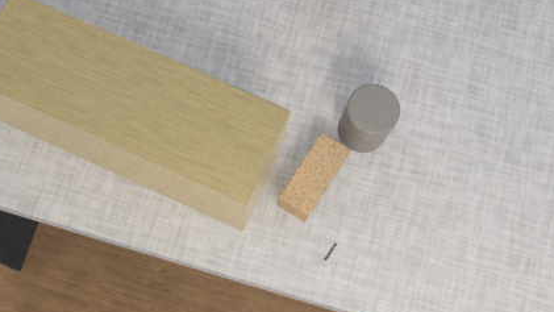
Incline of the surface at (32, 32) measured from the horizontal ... 0 deg
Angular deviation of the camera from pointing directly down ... 17 deg
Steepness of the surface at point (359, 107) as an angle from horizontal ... 0 deg
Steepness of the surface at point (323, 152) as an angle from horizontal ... 0 deg
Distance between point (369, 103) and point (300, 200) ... 4.0 inches
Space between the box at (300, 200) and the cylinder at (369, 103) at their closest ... 0.4 inches
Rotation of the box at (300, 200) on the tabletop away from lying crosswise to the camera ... 58 deg
